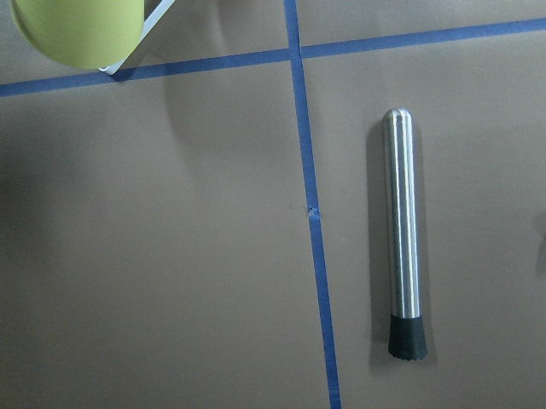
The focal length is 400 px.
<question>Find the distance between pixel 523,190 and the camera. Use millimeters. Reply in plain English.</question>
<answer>Looking through the camera, pixel 523,190 is about 344 mm away.</answer>
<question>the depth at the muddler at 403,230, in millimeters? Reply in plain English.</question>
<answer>Seen from the camera, the muddler at 403,230 lies at a depth of 329 mm.</answer>
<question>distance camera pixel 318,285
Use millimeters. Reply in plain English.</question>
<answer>Pixel 318,285 is at a depth of 350 mm.</answer>
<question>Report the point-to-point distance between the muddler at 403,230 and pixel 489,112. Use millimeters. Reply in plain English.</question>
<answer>The distance separating the muddler at 403,230 and pixel 489,112 is roughly 125 mm.</answer>
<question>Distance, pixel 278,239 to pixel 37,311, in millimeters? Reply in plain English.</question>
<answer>A straight line from pixel 278,239 to pixel 37,311 would be 222 mm long.</answer>
